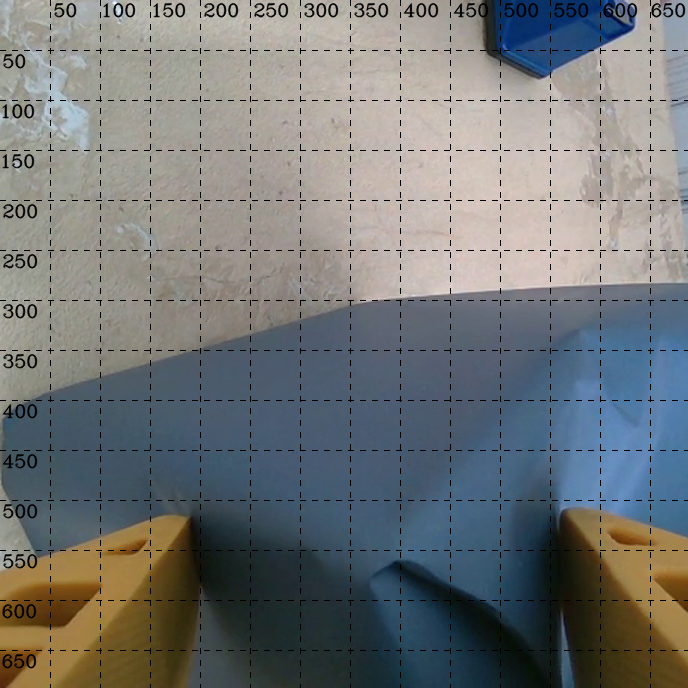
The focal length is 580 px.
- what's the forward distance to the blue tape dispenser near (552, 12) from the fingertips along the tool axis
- ~29.0cm
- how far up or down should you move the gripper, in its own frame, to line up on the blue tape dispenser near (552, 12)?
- Up by 9.0cm
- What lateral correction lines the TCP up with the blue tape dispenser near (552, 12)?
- Right by 9.8cm
